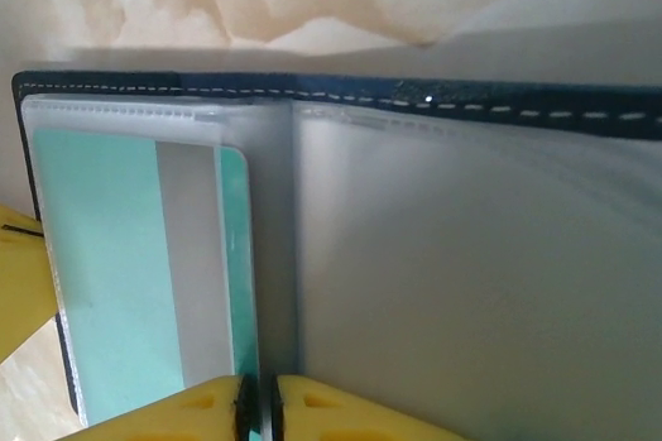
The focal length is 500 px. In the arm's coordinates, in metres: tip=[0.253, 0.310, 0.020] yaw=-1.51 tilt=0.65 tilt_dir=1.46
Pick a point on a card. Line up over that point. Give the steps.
Card: at (106, 257)
Going straight down, the gripper lands at: (261, 399)
Gap right in the image ≈ -0.038 m
Gap up in the image ≈ 0.020 m
Image right, in the arm's axes = (cos(yaw), sin(yaw)) = (cos(-1.51), sin(-1.51)) = (0.061, -0.998)
Image up, in the arm's axes = (-sin(yaw), cos(yaw)) = (0.998, 0.061)
Move = gap right * image right + gap up * image up = -0.038 * (0.061, -0.998) + 0.020 * (0.998, 0.061) = (0.018, 0.039) m
New position = tip + move = (0.253, 0.310) + (0.018, 0.039) = (0.271, 0.349) m
Length of the move = sqrt(0.018^2 + 0.039^2) = 0.043 m
Lined up before the move (within 0.02 m)? 0.043 >= 0.02, so no
